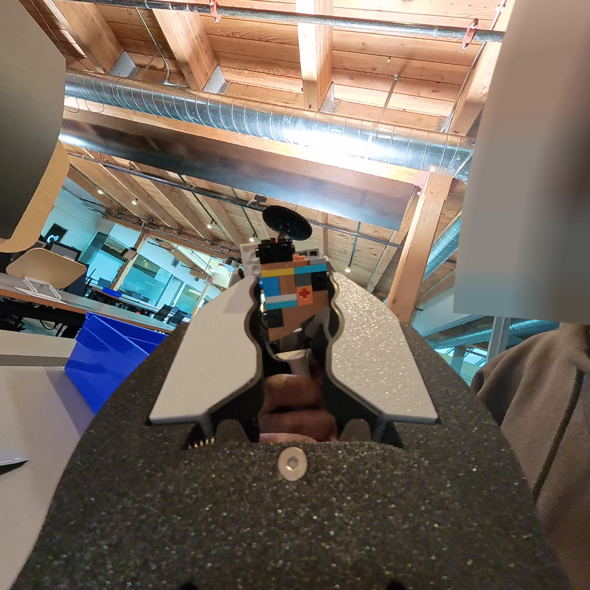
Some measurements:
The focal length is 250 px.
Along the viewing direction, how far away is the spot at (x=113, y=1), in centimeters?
183.9 centimeters
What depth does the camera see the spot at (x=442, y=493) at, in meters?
0.046 meters
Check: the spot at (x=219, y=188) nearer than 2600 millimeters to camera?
No
